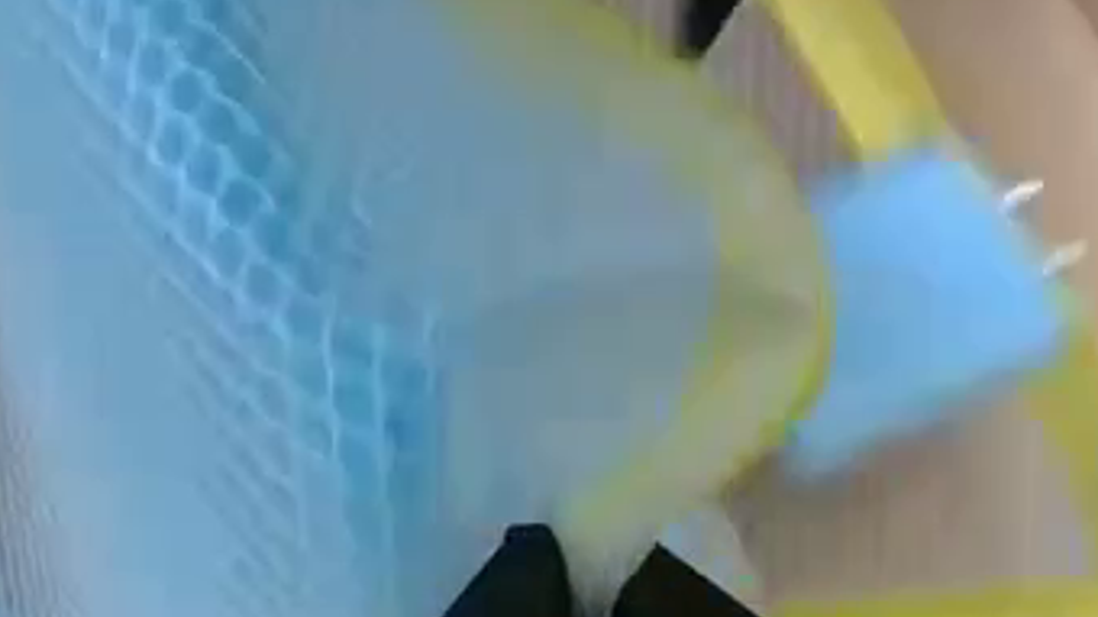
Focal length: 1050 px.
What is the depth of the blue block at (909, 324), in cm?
18.9
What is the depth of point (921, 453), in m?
0.20
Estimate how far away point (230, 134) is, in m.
0.15
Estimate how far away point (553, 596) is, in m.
0.09
